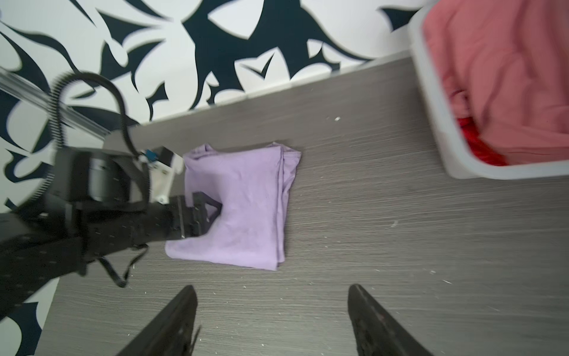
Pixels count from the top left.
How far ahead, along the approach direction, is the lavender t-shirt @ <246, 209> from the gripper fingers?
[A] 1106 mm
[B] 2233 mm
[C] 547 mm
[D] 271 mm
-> D
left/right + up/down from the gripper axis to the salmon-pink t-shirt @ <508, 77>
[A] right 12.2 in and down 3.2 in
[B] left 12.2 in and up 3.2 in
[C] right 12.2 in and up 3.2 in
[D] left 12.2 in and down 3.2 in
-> C
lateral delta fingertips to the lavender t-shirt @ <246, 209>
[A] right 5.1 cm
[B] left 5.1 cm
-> B
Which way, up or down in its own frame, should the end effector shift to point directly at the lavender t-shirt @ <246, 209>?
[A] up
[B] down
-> B
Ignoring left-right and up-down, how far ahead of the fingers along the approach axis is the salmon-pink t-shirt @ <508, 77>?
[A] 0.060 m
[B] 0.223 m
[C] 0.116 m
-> B
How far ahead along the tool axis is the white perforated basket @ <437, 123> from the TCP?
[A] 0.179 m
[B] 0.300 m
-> A
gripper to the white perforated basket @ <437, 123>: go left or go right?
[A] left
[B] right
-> B
